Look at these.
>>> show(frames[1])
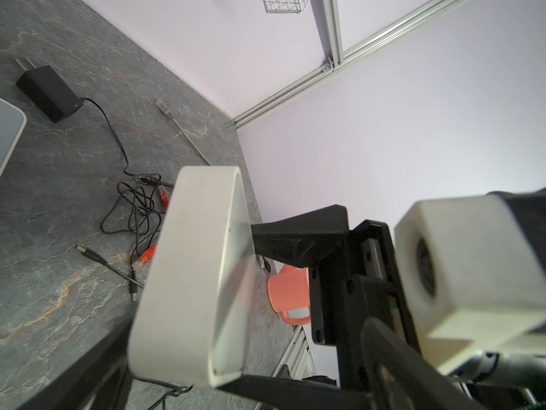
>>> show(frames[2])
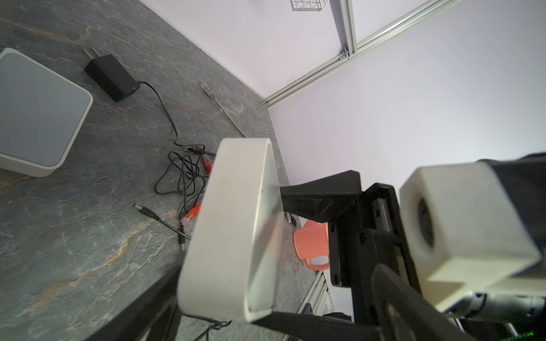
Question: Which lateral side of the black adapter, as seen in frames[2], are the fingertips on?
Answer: right

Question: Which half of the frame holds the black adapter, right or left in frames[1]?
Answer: left

